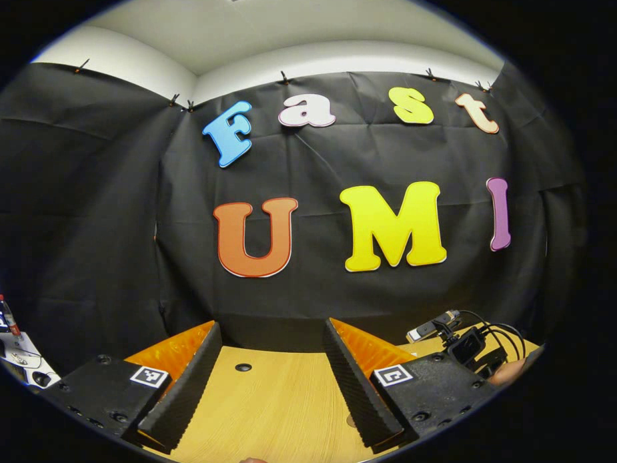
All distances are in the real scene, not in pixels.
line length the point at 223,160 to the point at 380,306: 83.7 centimeters
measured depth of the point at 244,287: 67.2 centimeters
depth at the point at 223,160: 76.6 centimeters
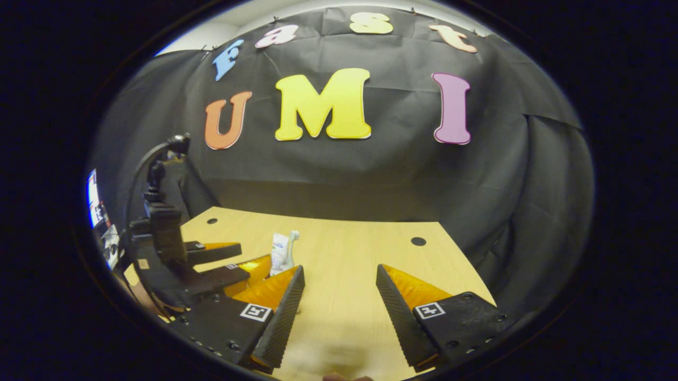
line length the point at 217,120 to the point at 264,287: 90.8 centimeters
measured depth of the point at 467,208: 56.2 centimeters
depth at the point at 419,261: 40.3 centimeters
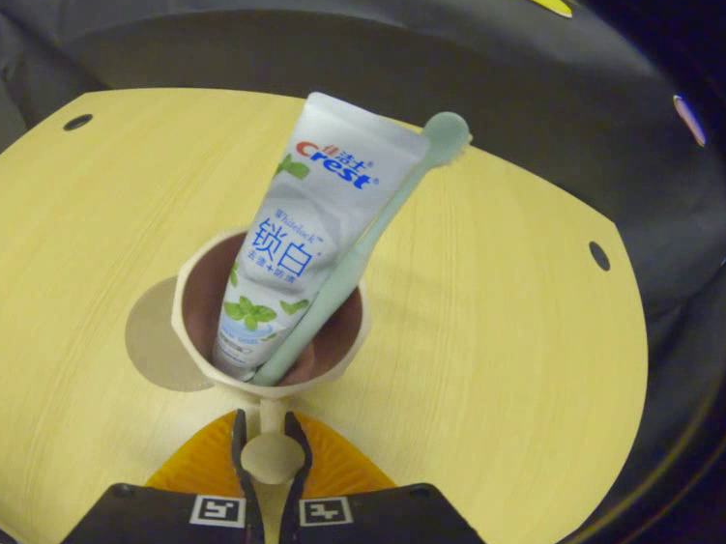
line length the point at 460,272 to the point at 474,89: 28.7 centimeters
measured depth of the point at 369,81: 36.0 centimeters
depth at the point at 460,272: 28.5 centimeters
